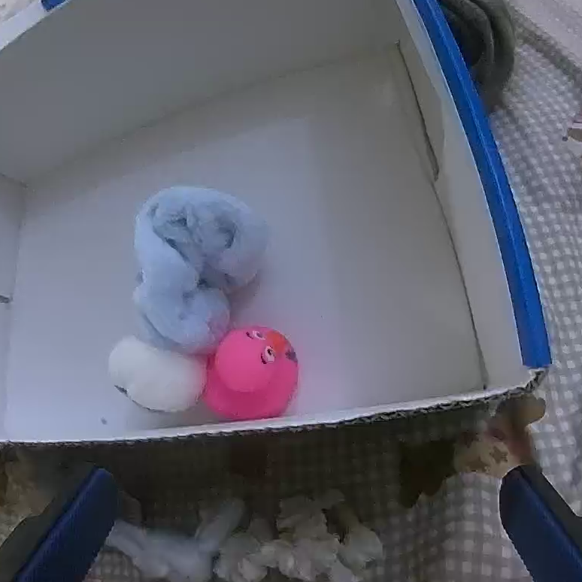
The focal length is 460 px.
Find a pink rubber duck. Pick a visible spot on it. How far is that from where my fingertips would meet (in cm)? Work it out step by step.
Where the fingertips would meet: pixel (315, 465), depth ≈ 12.9 cm
Pink rubber duck: pixel (252, 374), depth ≈ 19.8 cm
Forward = object depth - fingertip depth = 19.8 - 12.9 = 6.9 cm
Right of the fingertips ≈ -2.7 cm
Down from the fingertips ≈ -2.1 cm
Straight-line distance = √(forward² + right² + down²) = √(6.9² + (-2.7)² + (-2.1)²) = 7.7 cm
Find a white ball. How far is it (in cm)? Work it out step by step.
Position in the image: (154, 374)
Edges: (143, 408), (164, 350)
Size in pixels = √((164 - 143)² + (408 - 350)²) = 62 px
True size ≈ 2.7 cm
Distance = focal length · true size / size in pixels = 460 · 2.7 / 62 = 20.0 cm
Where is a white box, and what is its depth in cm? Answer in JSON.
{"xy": [180, 35], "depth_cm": 22.3}
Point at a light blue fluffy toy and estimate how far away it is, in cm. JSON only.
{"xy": [195, 261], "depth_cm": 20.2}
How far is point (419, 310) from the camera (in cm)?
21.6
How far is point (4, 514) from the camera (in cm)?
24.9
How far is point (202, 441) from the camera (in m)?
0.231
